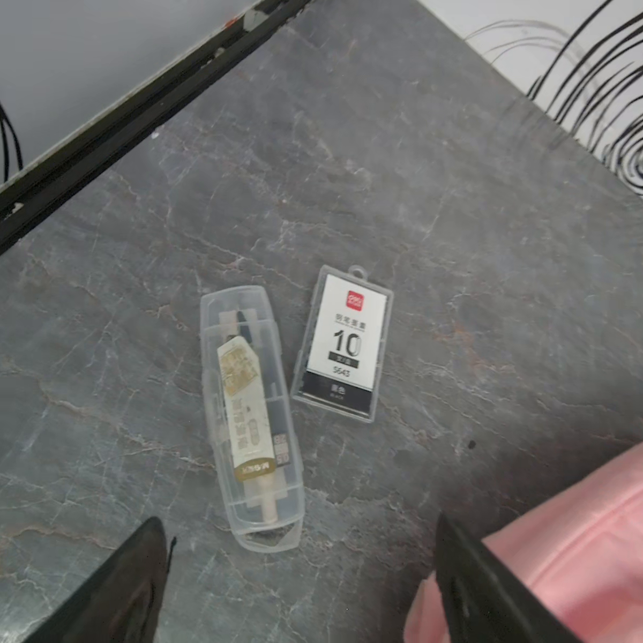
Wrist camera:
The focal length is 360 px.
the pink fabric at (605,550) left-right relation to gripper = Right
viewer distance to the pink fabric at (605,550) = 0.180 metres
the pink fabric at (605,550) vertical offset from gripper line, gripper frame = 0.087 metres down
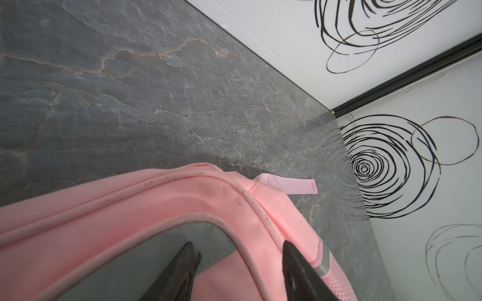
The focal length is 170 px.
the pink strap left-right relation to gripper = Right
viewer distance to the pink strap = 0.280 metres
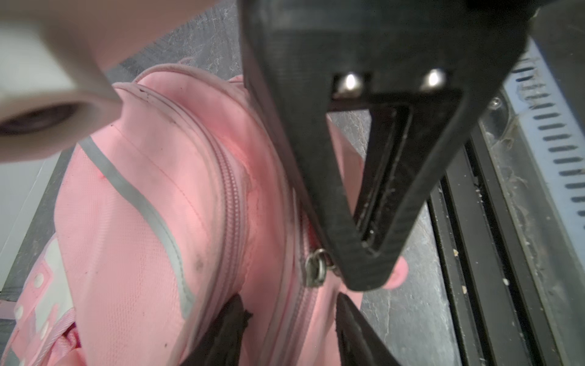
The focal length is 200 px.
the bag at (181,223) left-right relation to gripper = Left
viewer distance to the bag = 0.097 metres
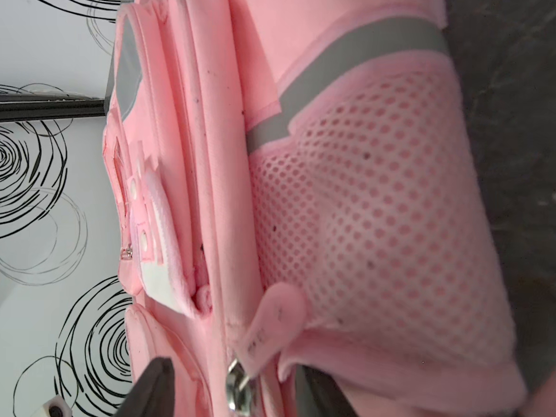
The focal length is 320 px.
the grey strip at (384,37) left-right relation to gripper = Right
viewer distance to the grey strip at (384,37) = 0.076 metres
